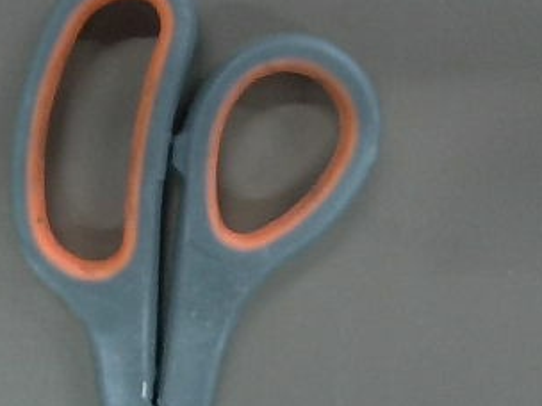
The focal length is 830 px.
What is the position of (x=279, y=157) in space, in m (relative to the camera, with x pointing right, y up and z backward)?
(0.002, 0.010, -0.190)

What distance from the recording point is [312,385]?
0.20 m

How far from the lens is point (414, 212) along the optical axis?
0.20 metres

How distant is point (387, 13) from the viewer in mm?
191

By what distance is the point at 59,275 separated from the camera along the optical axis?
17.7 cm

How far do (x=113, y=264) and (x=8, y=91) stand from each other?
0.150 feet

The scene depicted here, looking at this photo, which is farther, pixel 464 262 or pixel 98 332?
pixel 464 262

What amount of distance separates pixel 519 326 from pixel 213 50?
0.317 feet

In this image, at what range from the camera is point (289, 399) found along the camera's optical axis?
198mm

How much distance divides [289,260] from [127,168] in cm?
4.3

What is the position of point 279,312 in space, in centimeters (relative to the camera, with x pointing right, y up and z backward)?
(0.2, -2.5, -19.5)

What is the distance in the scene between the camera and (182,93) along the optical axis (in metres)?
0.18

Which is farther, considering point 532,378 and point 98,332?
point 532,378

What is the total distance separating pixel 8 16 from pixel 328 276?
9.4 centimetres

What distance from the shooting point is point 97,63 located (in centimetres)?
18.2

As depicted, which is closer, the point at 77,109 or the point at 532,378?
the point at 77,109

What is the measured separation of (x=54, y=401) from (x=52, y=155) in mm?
58

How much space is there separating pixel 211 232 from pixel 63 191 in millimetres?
35

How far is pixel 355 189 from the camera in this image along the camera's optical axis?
18.6 cm

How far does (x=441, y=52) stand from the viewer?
0.635 ft

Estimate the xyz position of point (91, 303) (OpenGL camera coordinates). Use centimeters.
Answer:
(-3.9, -2.2, -17.8)
